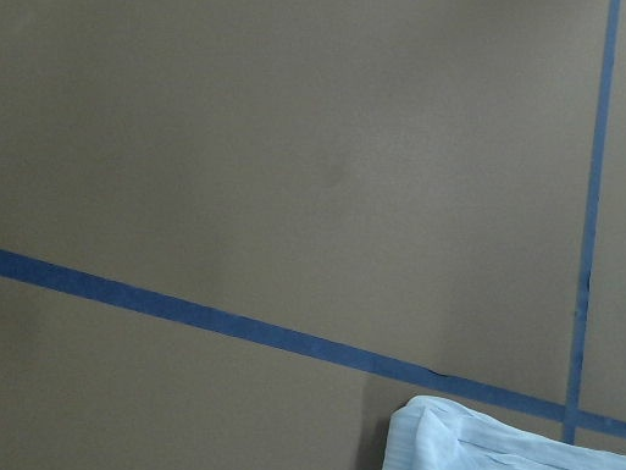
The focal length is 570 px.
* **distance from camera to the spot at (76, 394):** 22.6 centimeters
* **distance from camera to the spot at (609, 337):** 34.3 centimeters
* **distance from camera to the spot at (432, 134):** 31.4 centimeters
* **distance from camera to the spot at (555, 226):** 33.9 centimeters
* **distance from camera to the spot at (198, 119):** 26.5 centimeters
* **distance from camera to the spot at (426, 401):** 28.2 centimeters
